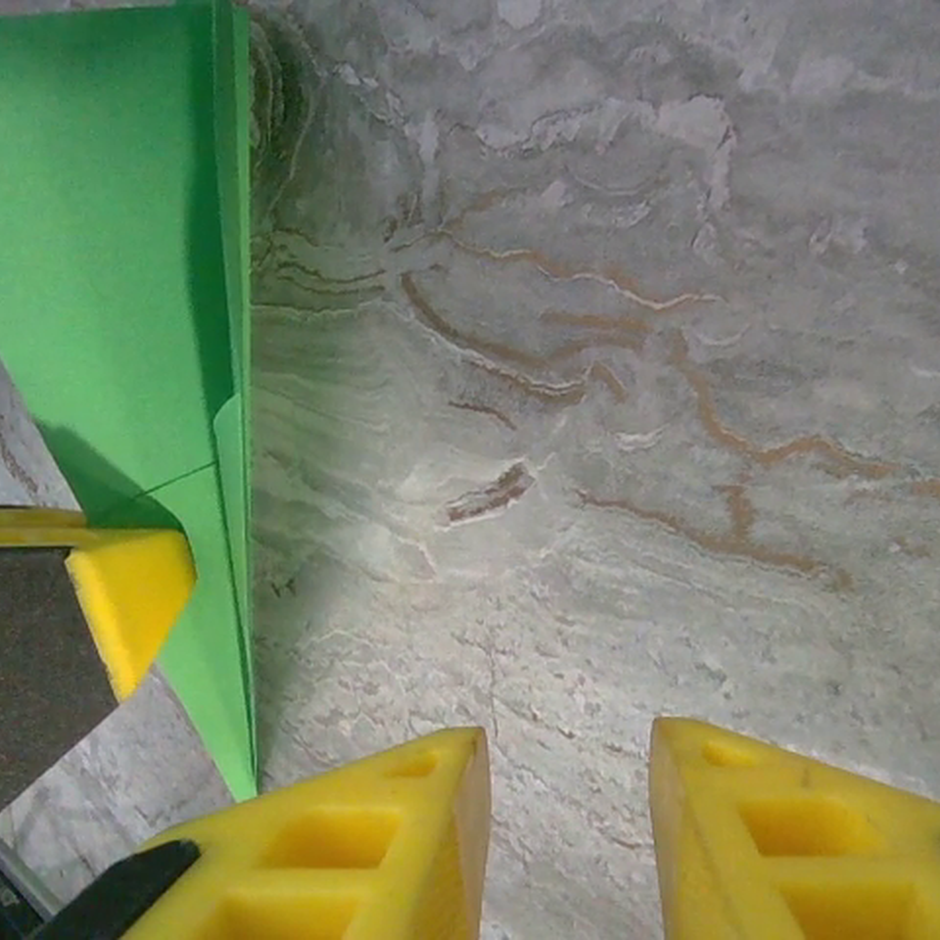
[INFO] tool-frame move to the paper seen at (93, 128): 9.1 centimeters to the left, 6.9 centimeters up, 9.1 centimeters forward.
